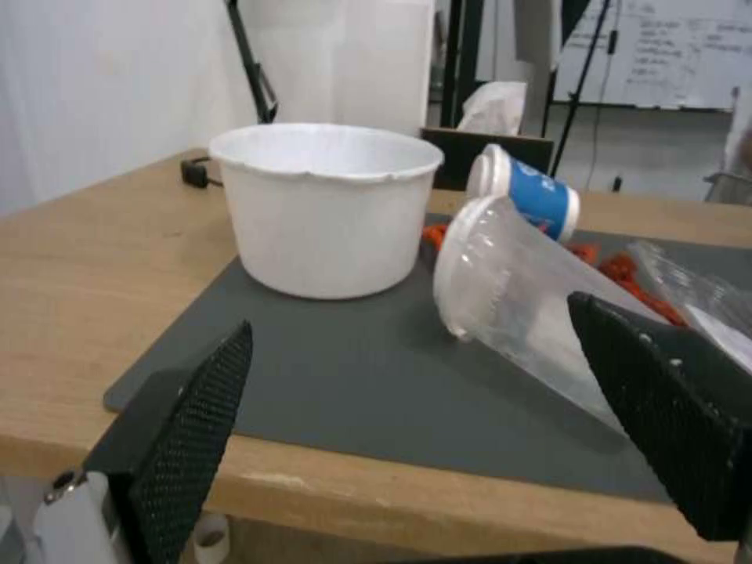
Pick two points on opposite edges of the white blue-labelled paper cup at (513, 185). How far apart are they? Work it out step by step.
True size ≈ 13.2 cm
Edge pixels: (472, 166), (577, 217)
Size in the image = √((577 − 472)² + (217 − 166)²) = 117 px
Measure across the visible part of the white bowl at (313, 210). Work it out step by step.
True size ≈ 17.5 cm
Edge pixels: (228, 208), (423, 214)
Size in the image = √((423 − 228)² + (214 − 208)²) = 195 px
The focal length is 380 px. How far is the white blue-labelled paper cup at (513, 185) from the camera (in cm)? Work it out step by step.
Distance = focal length × true size ÷ size in the image = 380 × 13.2 ÷ 117 = 42.9 cm
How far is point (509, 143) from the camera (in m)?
0.655
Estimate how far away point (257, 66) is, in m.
0.651
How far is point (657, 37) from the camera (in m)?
2.166
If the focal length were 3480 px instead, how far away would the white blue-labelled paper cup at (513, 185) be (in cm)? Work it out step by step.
Distance = focal length × true size ÷ size in the image = 3480 × 13.2 ÷ 117 = 392.6 cm
